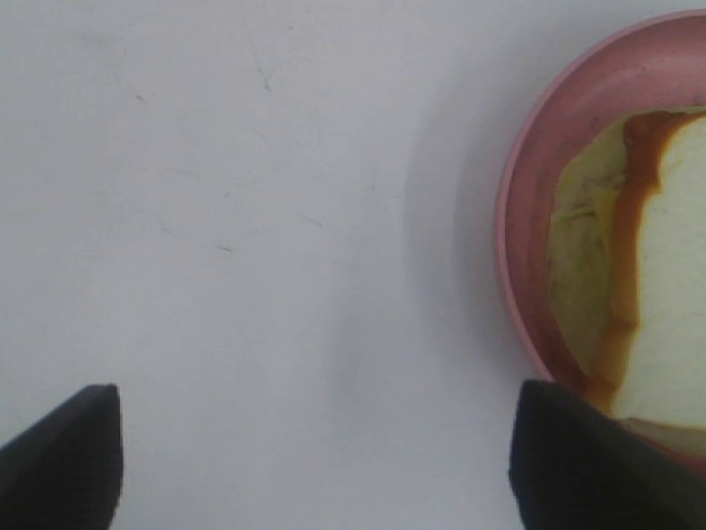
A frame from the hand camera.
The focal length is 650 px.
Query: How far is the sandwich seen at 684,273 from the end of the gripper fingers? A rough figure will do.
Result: 21cm.
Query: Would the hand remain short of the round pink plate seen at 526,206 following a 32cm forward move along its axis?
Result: No
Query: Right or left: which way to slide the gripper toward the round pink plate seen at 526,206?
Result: Looks like right.
